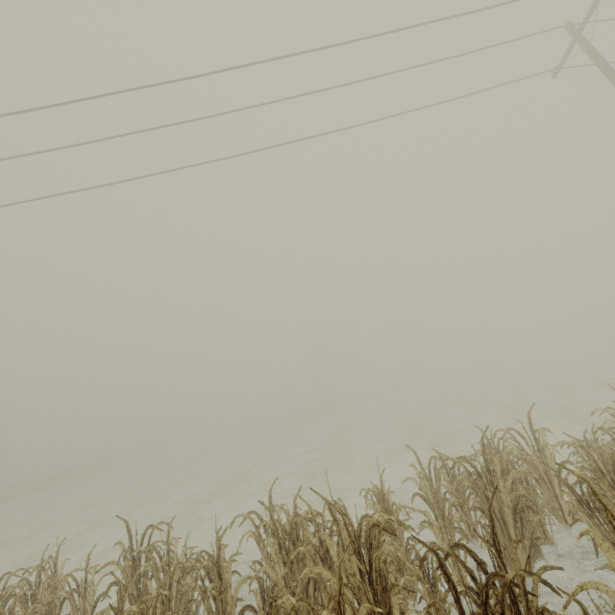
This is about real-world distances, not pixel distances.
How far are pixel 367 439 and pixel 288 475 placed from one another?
22.4 feet

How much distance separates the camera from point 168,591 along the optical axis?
12.5 feet

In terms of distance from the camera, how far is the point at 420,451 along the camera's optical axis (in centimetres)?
1380

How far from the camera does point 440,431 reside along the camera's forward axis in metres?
17.0

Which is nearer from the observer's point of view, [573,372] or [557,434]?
[557,434]

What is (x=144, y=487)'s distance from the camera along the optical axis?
964 inches

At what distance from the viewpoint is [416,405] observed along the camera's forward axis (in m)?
34.2

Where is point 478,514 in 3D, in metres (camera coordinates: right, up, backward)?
(3.76, -4.57, -6.78)

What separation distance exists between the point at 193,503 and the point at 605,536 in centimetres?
1646

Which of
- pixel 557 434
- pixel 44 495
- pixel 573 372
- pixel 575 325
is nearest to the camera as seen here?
pixel 557 434

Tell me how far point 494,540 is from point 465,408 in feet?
79.7

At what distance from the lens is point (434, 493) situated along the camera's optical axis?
5941 millimetres

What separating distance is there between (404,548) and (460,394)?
34.5 meters

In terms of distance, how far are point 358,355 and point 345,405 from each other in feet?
70.6

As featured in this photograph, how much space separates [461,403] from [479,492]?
25.5 meters

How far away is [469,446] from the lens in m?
12.5

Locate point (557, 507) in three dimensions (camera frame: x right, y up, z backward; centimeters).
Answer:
(426, -341, -523)

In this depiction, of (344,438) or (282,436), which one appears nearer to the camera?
(344,438)

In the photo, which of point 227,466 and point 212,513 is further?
point 227,466

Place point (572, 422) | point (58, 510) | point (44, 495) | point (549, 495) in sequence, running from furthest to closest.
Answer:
1. point (44, 495)
2. point (58, 510)
3. point (572, 422)
4. point (549, 495)

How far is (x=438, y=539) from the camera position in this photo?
14.8 ft
